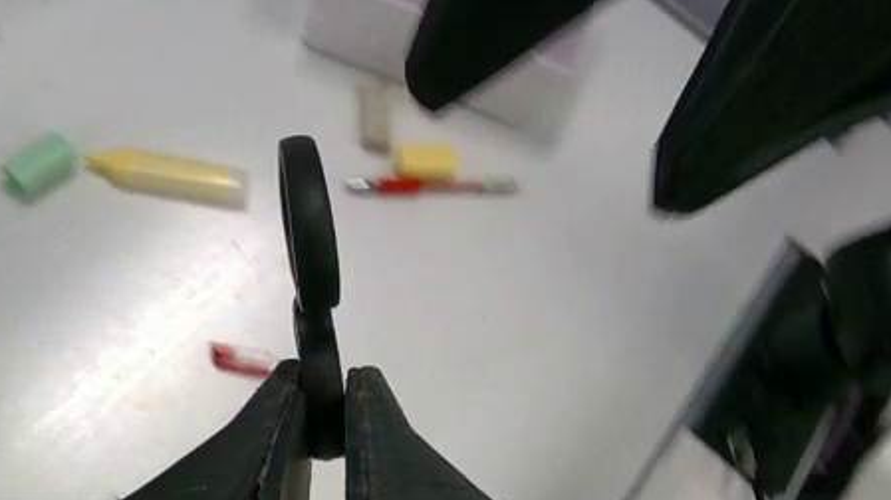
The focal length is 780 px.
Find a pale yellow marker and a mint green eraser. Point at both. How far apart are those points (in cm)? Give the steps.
Pale yellow marker: pixel (131, 169), depth ≈ 48.0 cm
Mint green eraser: pixel (48, 159), depth ≈ 46.2 cm
Offset across the image ≈ 4.5 cm
Depth offset = 48.0 - 46.2 = 1.8 cm
Straight-line distance = √(offset across the image² + depth offset²) = √(4.5² + 1.8²) = 4.8 cm
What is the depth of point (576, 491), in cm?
47.2
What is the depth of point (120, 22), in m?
0.537
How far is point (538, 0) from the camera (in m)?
0.152
